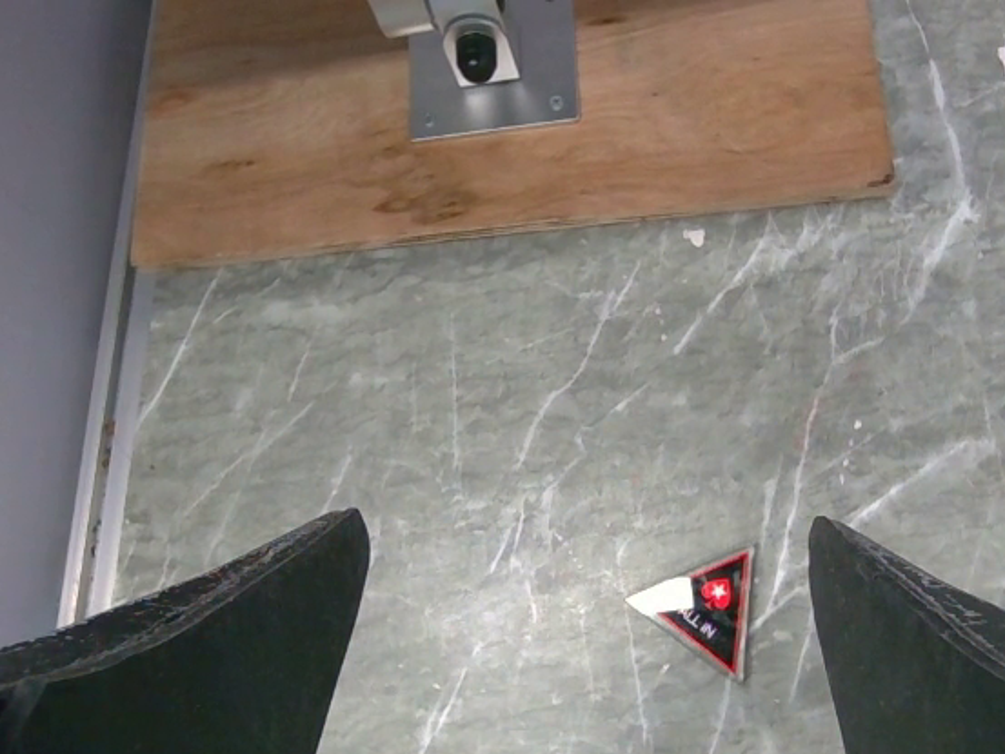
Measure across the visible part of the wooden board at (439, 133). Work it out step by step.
Actual size ≈ 44.0 cm
Edge pixels: (146, 133), (887, 133)
Size in pixels = 887 − 146 = 741 px
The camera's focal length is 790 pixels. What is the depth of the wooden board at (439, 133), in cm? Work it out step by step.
Distance from the camera = focal length × actual size ÷ size in pixels = 790 × 44.0 ÷ 741 = 46.9 cm
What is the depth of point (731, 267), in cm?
43.0
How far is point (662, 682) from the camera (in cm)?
38.4
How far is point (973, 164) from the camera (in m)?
0.429
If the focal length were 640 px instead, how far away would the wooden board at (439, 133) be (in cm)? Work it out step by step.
Distance from the camera = focal length × actual size ÷ size in pixels = 640 × 44.0 ÷ 741 = 38.0 cm
